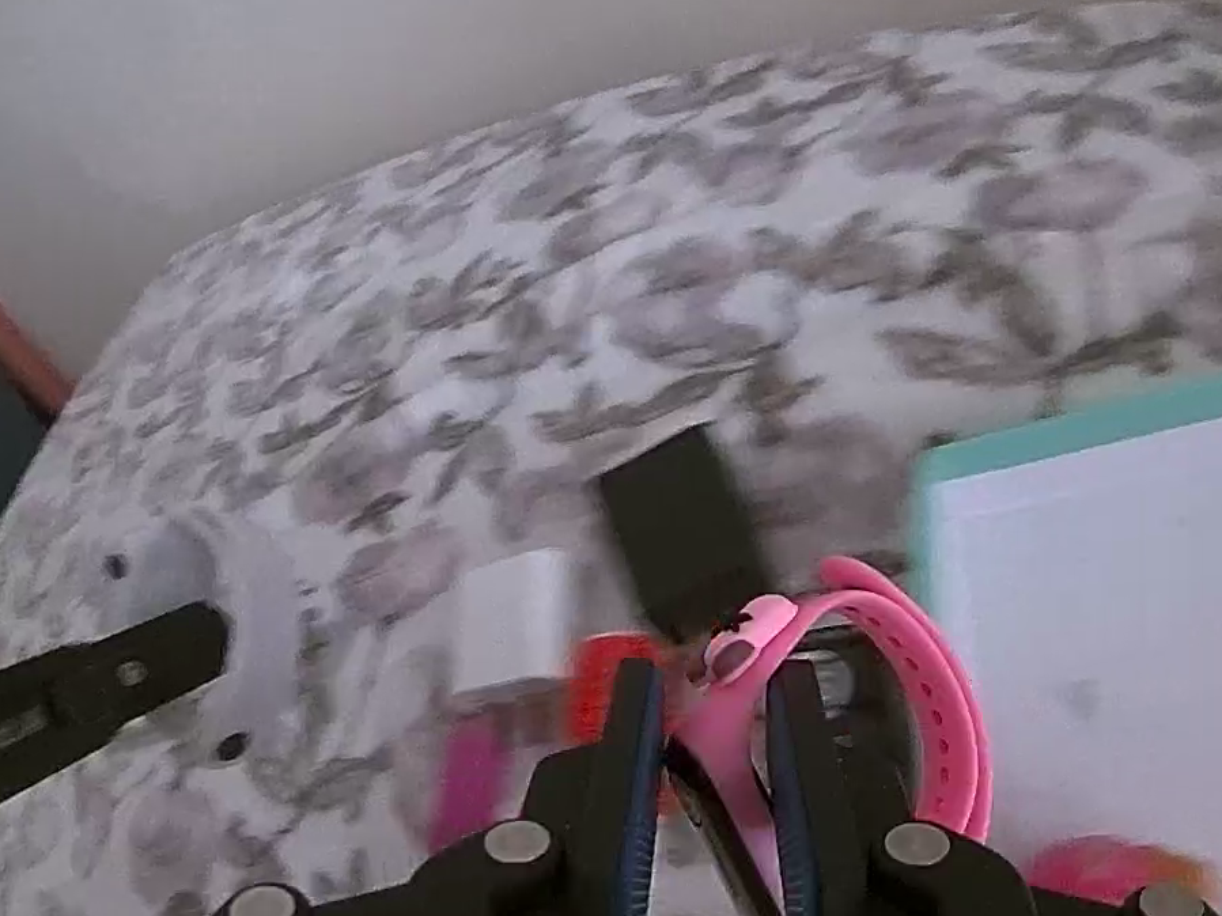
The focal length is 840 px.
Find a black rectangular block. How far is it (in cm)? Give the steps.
Pixel: (684, 519)
Endpoints: (627, 568), (750, 506)
Span in pixels = √((750 - 627)² + (568 - 506)²) = 138 px
Actual span ≈ 3.8 cm
Distance from the camera = focal length × actual span / span in pixels = 840 × 3.8 / 138 = 23.1 cm
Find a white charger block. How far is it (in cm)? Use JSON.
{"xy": [507, 614], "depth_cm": 23.8}
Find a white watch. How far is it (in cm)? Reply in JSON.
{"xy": [242, 635], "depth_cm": 17.3}
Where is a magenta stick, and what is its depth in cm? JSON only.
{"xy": [473, 778], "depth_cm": 22.9}
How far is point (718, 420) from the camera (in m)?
0.283
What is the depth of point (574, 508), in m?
0.288
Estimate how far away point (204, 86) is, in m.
0.588
